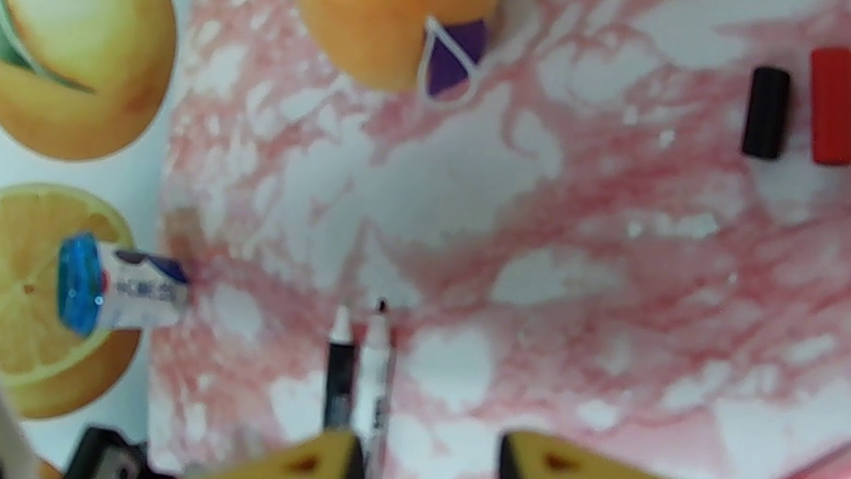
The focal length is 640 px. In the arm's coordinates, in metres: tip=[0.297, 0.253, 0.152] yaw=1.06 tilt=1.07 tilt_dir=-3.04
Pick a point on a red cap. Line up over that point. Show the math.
Red cap: pixel (833, 106)
Spot straight below the gripper: (753, 384)
Error right in the picture ≈ 0.044 m
Error up in the picture ≈ 0.084 m
Picture right, in the arm's axes = (cos(yaw), sin(yaw)) = (cos(1.06), sin(1.06)) = (0.489, 0.872)
Picture up, in the arm's axes = (-sin(yaw), cos(yaw)) = (-0.872, 0.489)
Move = error right × picture right + error up × picture up = 0.044 × (0.489, 0.872) + 0.084 × (-0.872, 0.489) = (-0.052, 0.079) m
Target = tip + move = (0.297, 0.253) + (-0.052, 0.079) = (0.245, 0.332) m
Length of the move = √((-0.052)² + 0.079²) = 0.095 m
Lined up to begin with (within 0.02 m)? 0.095 ≥ 0.02, so no
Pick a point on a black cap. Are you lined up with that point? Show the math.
Black cap: pixel (765, 113)
Spot straight below the gripper: (753, 384)
Error right in the picture ≈ 0.019 m
Error up in the picture ≈ 0.090 m
Picture right, in the arm's axes = (cos(yaw), sin(yaw)) = (cos(1.06), sin(1.06)) = (0.489, 0.872)
Picture up, in the arm's axes = (-sin(yaw), cos(yaw)) = (-0.872, 0.489)
Move = error right × picture right + error up × picture up = 0.019 × (0.489, 0.872) + 0.090 × (-0.872, 0.489) = (-0.069, 0.061) m
Target = tip + move = (0.297, 0.253) + (-0.069, 0.061) = (0.228, 0.314) m
Length of the move = √((-0.069)² + 0.061²) = 0.092 m
Lined up (within 0.02 m)? 0.092 ≥ 0.02, so no
